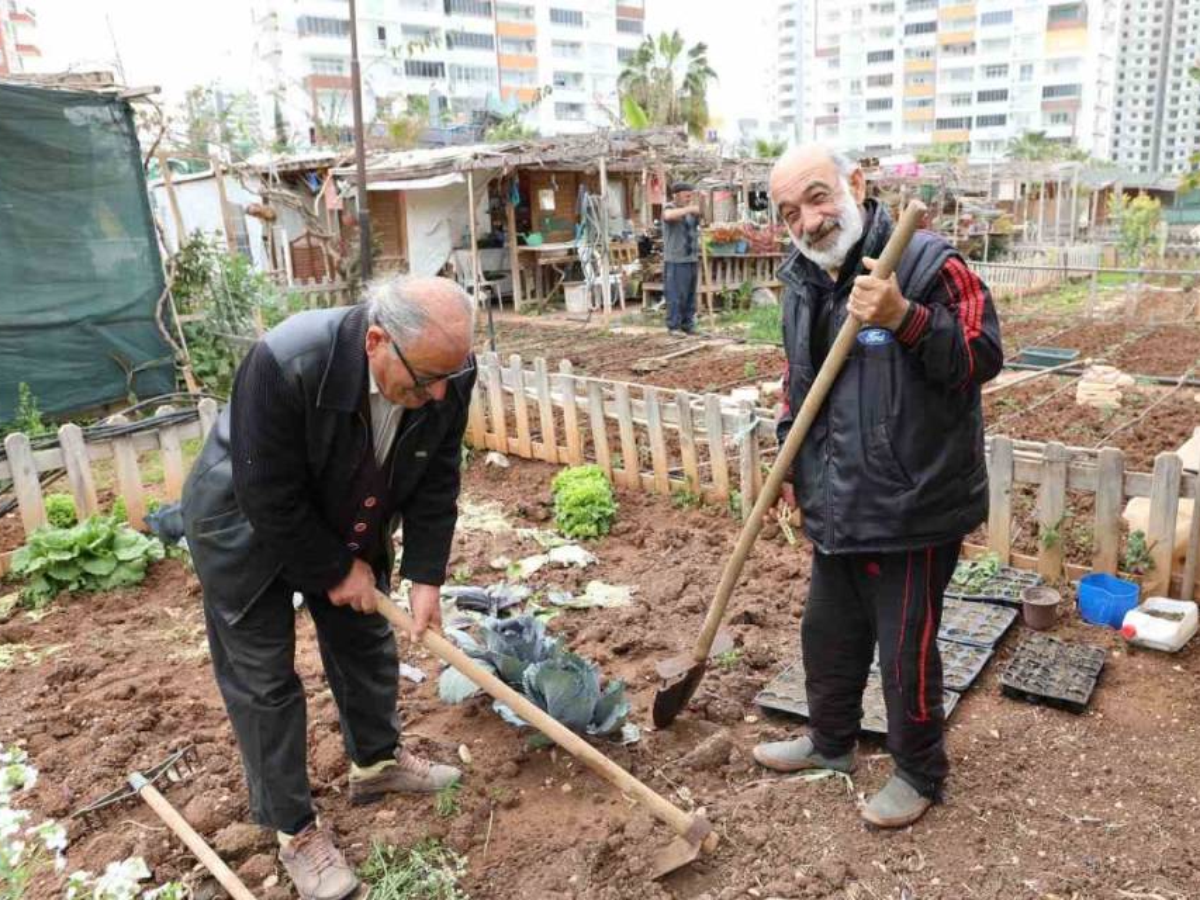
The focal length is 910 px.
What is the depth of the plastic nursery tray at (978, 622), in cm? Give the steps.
Endpoints: (941, 610), (1015, 621)
Physical span: about 31.3 cm
Span in the image = sqrt((1015 - 941)^2 + (621 - 610)^2) = 75 px
Depth = focal length * physical span / span in the image = 910 * 31.3 / 75 = 379.8 cm
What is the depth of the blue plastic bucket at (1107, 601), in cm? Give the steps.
Endpoints: (1076, 599), (1139, 599)
Physical span: about 27.2 cm
Span in the image = 1139 - 1076 = 63 px
Depth = focal length * physical span / span in the image = 910 * 27.2 / 63 = 392.9 cm
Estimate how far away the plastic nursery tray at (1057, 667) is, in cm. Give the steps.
Endpoints: (1004, 662), (1098, 685)
Physical span: about 36.6 cm
Span in the image = sqrt((1098 - 1004)^2 + (685 - 662)^2) = 97 px
Depth = focal length * physical span / span in the image = 910 * 36.6 / 97 = 343.4 cm
